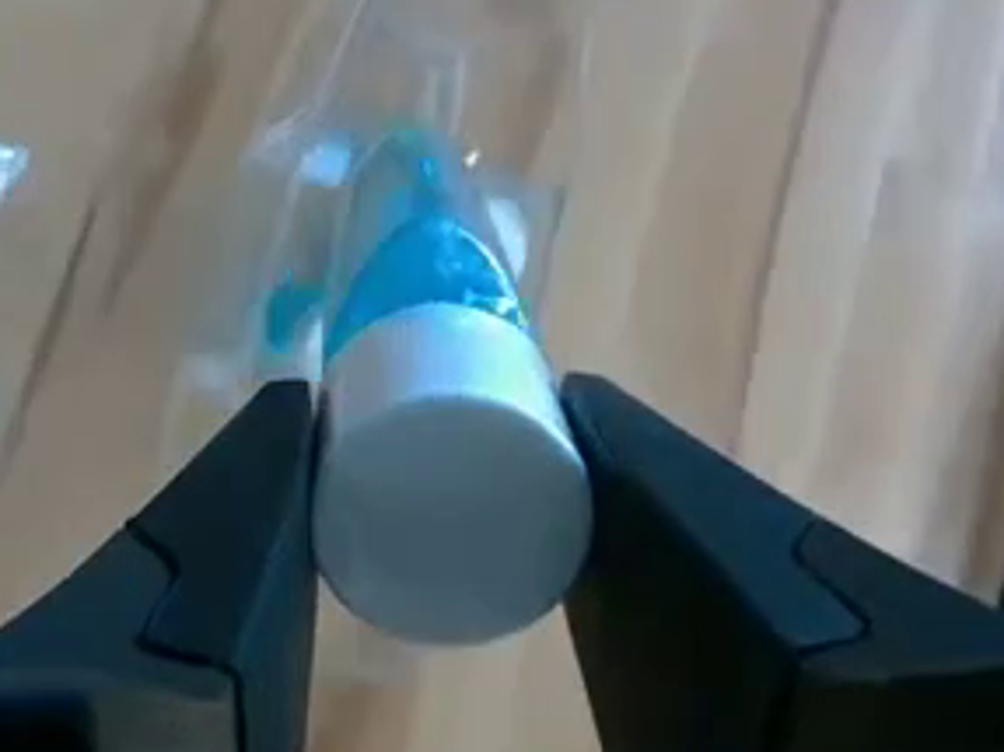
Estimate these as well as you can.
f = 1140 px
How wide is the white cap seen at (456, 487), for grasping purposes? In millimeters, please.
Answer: 20 mm.
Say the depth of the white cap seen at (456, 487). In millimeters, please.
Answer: 87 mm.
